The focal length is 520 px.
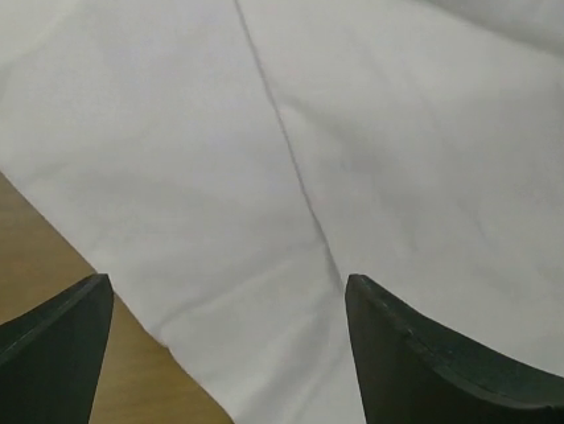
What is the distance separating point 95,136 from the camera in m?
0.247

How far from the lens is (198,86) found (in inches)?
9.94

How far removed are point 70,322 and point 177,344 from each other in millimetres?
156

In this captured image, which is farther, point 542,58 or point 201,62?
point 542,58

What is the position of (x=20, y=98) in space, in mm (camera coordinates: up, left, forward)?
(54, 125, 240)

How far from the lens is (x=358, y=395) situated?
0.281m

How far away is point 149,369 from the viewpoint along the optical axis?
26.3 centimetres

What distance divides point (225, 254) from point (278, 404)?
8.6 centimetres

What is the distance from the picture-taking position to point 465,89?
0.275 metres

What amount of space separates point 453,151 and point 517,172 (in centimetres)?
3.8

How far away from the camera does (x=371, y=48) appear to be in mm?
265

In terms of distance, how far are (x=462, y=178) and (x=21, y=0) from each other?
0.237 meters

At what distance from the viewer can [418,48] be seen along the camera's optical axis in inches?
10.59

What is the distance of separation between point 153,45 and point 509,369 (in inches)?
8.60

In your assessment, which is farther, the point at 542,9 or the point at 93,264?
the point at 542,9

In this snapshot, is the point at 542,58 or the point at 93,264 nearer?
the point at 93,264

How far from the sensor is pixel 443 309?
28.5cm

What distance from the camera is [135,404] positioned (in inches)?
10.36

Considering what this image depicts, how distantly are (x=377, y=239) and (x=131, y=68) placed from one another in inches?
5.94

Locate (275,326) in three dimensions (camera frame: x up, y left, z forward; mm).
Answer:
(-60, 4, 269)

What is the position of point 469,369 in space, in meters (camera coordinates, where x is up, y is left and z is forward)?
(-0.025, -0.029, 0.082)
